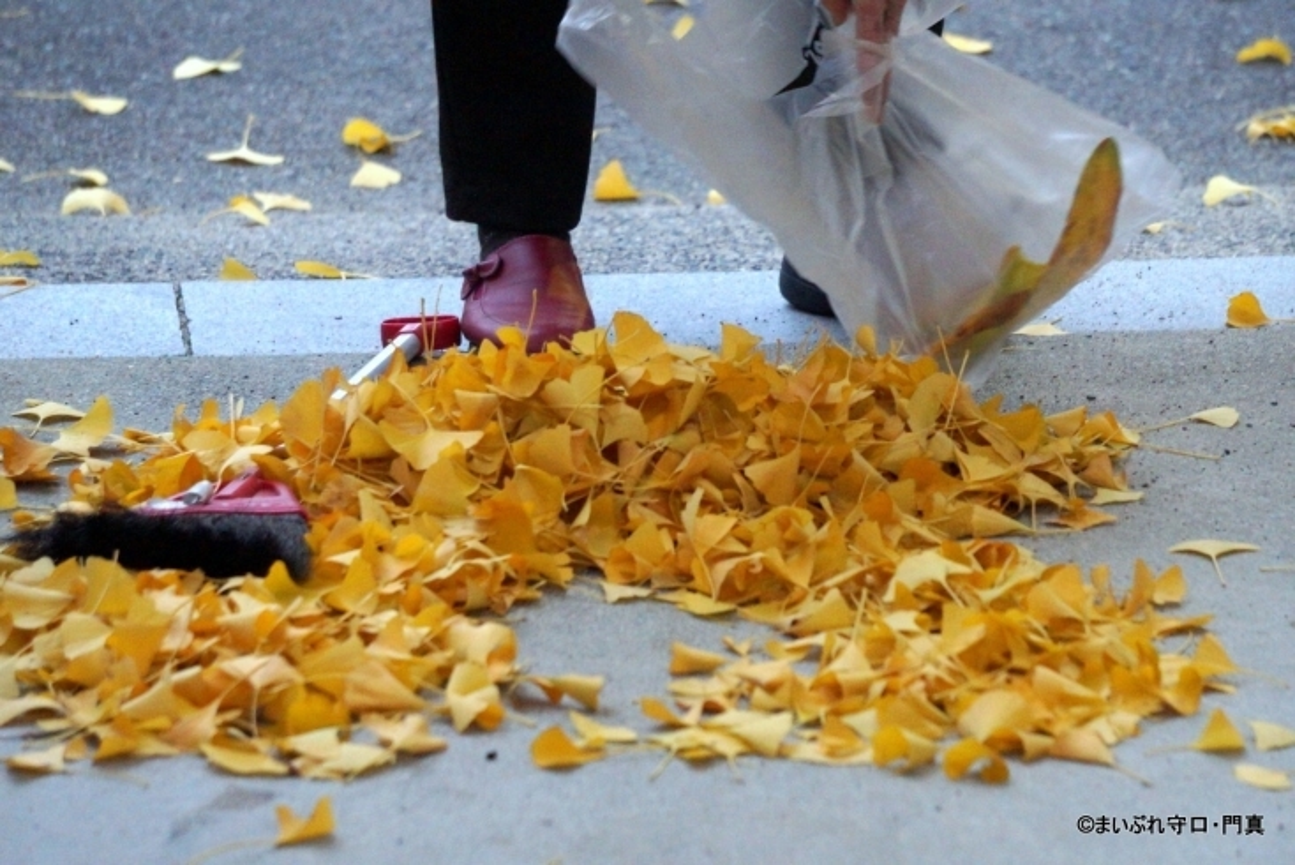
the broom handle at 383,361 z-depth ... 160 cm
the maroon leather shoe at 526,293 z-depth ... 170 cm
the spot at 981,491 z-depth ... 147 cm
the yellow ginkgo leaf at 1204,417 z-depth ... 160 cm
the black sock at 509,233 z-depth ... 174 cm
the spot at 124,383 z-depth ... 169 cm
